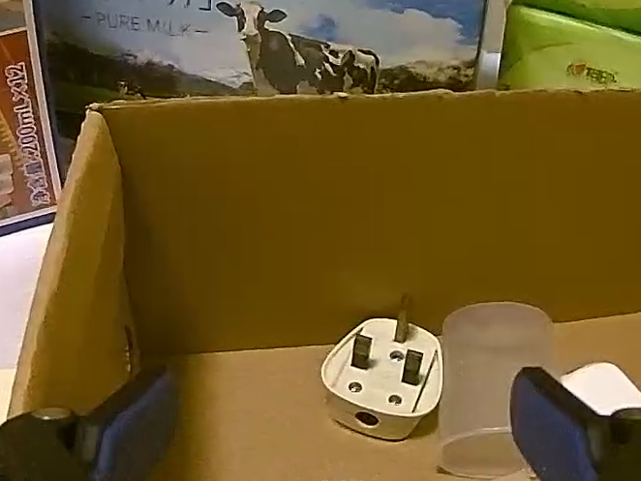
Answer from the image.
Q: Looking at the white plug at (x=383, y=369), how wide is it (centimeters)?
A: 4.9cm
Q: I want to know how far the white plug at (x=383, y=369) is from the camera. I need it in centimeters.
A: 28.8cm
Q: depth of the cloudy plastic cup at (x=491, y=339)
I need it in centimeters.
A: 29.6cm
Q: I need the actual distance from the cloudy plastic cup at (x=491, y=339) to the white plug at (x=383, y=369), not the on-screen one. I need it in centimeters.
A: 4.7cm
